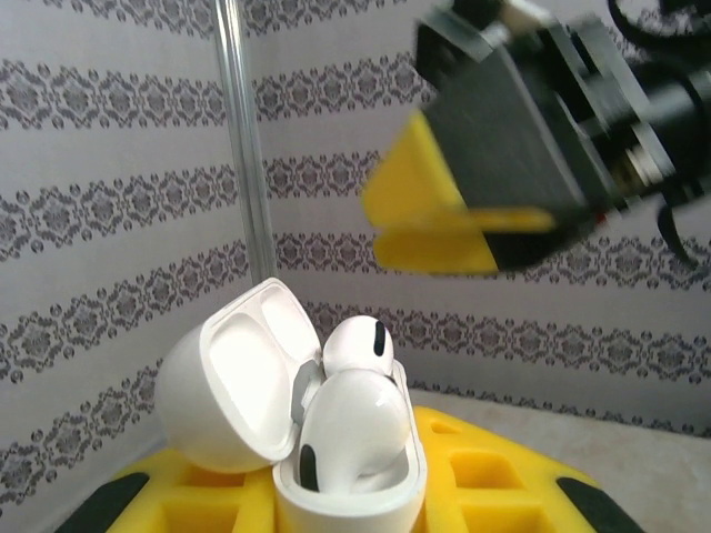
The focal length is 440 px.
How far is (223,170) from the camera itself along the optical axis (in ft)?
2.47

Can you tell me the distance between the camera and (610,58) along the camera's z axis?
144mm

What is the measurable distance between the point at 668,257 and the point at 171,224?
68.5cm

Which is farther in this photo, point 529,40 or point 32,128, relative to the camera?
point 32,128

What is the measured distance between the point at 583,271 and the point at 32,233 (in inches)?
27.28

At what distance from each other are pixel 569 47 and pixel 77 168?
22.20 inches

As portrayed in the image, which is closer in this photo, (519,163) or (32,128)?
(519,163)

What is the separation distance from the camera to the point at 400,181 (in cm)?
14.2

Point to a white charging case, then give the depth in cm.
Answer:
(346, 513), 5.3 cm

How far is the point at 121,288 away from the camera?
1.939 feet

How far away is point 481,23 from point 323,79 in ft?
1.78

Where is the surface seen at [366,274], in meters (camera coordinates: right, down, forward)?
(0.031, 0.008, 0.758)

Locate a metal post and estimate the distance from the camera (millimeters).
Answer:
[239, 146], 764 millimeters

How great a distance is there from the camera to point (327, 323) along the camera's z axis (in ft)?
2.71

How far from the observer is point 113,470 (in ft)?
1.93

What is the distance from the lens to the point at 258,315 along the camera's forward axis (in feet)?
0.26

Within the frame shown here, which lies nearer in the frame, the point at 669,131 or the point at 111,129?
the point at 669,131

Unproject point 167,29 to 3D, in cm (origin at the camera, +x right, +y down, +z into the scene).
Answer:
(-26.5, -35.3, 63.5)

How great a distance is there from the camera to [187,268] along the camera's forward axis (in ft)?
2.26
